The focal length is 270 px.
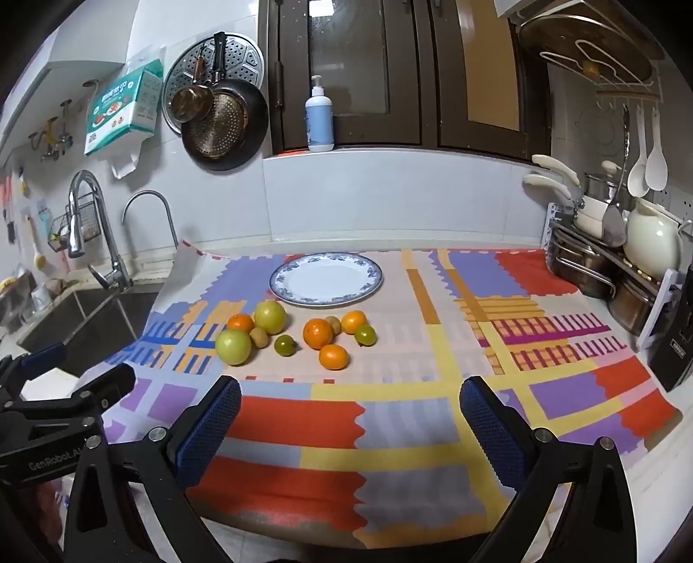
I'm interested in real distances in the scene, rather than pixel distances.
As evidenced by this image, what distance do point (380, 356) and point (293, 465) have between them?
17.9 cm

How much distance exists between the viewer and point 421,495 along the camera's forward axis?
0.588 ft

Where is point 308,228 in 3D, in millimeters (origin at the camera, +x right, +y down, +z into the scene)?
(-100, -165, 611)

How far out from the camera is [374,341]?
35.3cm

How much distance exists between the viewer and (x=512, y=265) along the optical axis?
560 millimetres

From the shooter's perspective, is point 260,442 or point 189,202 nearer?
point 260,442

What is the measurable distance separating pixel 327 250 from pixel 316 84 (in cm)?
39.8

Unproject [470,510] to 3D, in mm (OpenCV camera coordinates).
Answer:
(103, 182, 157)

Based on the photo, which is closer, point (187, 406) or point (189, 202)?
point (187, 406)

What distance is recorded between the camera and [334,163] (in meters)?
0.530

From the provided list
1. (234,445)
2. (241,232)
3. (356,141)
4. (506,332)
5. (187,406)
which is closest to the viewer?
(234,445)

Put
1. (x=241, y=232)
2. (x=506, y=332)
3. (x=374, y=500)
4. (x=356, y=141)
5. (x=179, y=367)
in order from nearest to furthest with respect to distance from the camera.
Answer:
(x=374, y=500) → (x=179, y=367) → (x=506, y=332) → (x=356, y=141) → (x=241, y=232)

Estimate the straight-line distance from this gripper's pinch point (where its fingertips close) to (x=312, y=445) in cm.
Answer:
15.4

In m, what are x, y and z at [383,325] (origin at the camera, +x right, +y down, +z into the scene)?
(0.050, 0.041, 0.397)

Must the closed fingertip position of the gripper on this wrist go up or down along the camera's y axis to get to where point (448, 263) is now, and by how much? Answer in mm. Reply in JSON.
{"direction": "up", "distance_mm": 114}

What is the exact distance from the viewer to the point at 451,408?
10.24 inches

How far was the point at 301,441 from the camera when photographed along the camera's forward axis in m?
0.236

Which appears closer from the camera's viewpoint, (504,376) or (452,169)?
(504,376)

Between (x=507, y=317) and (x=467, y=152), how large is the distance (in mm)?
427

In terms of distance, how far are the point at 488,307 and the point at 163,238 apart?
83.0cm

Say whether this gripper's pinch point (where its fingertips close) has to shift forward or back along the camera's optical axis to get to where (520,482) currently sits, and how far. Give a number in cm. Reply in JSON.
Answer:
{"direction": "back", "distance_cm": 7.7}

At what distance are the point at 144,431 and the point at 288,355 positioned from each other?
8.87 inches

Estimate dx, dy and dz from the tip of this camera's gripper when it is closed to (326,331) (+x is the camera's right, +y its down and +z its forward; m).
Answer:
(-0.032, 0.008, 0.214)

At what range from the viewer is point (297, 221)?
604 millimetres

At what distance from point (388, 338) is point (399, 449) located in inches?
6.73

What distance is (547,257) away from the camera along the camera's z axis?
0.556m

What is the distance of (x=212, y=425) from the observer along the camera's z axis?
7.8 centimetres
